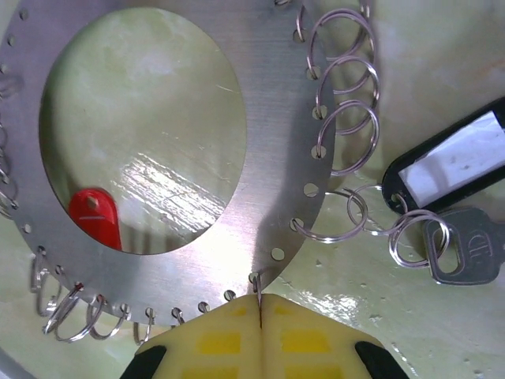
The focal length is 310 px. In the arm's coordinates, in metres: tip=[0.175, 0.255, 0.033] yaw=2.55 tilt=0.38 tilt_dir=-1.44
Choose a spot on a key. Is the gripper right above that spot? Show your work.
Key: at (479, 237)
Spot straight below the gripper: (272, 285)
Offset right in the image ≈ 0.065 m
Offset up in the image ≈ 0.020 m
Image right, in the arm's axes = (cos(yaw), sin(yaw)) = (cos(2.55), sin(2.55)) = (-0.830, 0.558)
Image up, in the arm's axes = (-sin(yaw), cos(yaw)) = (-0.558, -0.830)
Move = offset right × image right + offset up × image up = 0.065 × (-0.830, 0.558) + 0.020 × (-0.558, -0.830) = (-0.065, 0.020) m
New position = tip + move = (0.175, 0.255) + (-0.065, 0.020) = (0.110, 0.275) m
Length of the move = √((-0.065)² + 0.020²) = 0.068 m
Lined up (within 0.02 m)? 0.068 ≥ 0.02, so no
